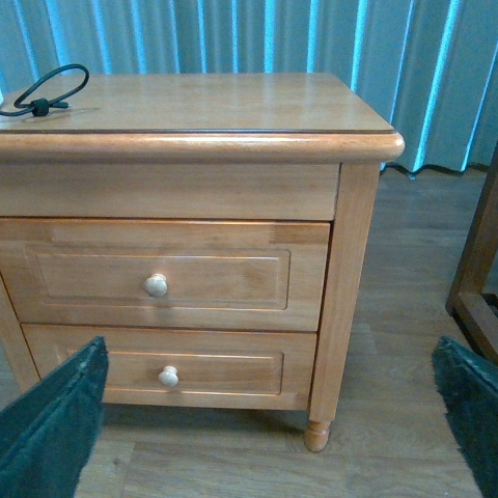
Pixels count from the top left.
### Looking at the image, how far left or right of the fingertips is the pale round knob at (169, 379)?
0.083m left.

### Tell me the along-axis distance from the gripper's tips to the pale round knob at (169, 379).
About 0.294m.

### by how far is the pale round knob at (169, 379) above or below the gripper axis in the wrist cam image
0.325m down.

